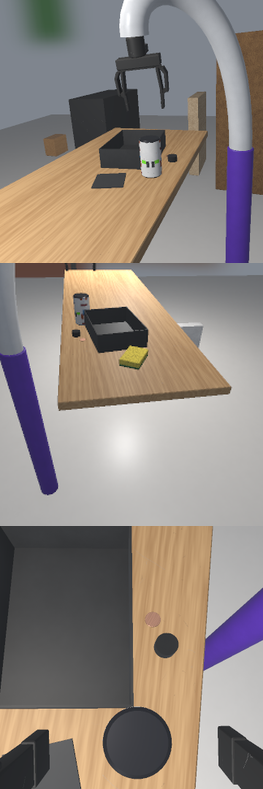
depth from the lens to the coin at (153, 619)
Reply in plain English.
It's 39 centimetres away.

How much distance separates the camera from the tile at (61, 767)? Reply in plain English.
34 centimetres.

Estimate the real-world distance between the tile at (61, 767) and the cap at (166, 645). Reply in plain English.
About 22 centimetres apart.

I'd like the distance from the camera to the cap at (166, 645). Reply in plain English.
37 centimetres or so.

